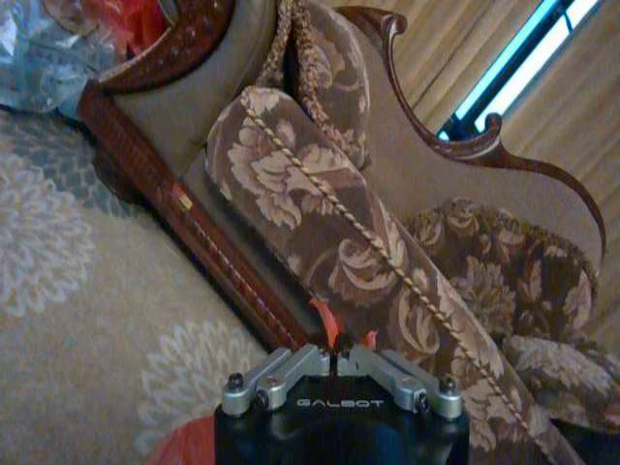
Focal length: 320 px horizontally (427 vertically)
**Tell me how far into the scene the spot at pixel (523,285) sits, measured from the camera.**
about 1.31 m

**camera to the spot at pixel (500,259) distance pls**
about 1.29 m

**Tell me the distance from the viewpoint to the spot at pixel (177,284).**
about 0.83 m

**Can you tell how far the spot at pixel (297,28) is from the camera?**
about 0.74 m

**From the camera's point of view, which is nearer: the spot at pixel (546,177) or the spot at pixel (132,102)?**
the spot at pixel (132,102)

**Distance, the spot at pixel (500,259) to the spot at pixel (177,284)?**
about 1.22 m

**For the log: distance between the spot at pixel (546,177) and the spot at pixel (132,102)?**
about 1.77 m

